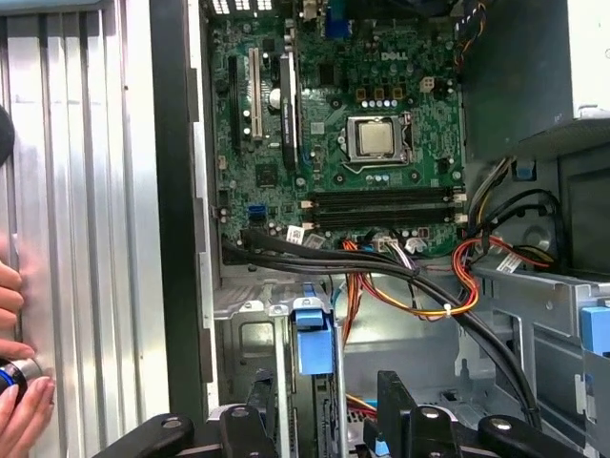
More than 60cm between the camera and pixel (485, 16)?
No
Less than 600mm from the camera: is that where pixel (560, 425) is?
Yes
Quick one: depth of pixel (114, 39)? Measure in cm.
38.8
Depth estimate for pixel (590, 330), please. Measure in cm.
22.7
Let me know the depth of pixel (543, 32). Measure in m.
0.263
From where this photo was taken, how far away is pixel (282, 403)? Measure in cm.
23.6
